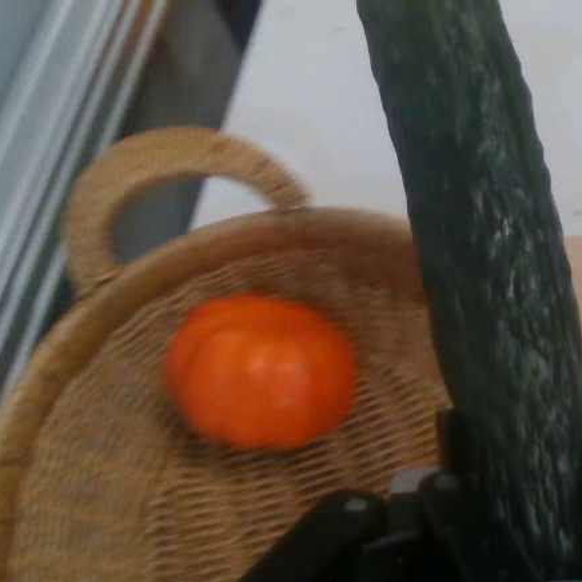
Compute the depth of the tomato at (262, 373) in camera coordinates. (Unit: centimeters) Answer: 31.8 cm
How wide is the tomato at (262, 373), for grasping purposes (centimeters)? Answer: 8.1 cm
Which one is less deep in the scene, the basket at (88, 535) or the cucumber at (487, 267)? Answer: The cucumber
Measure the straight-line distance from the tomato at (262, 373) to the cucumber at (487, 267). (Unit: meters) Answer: 0.174 m
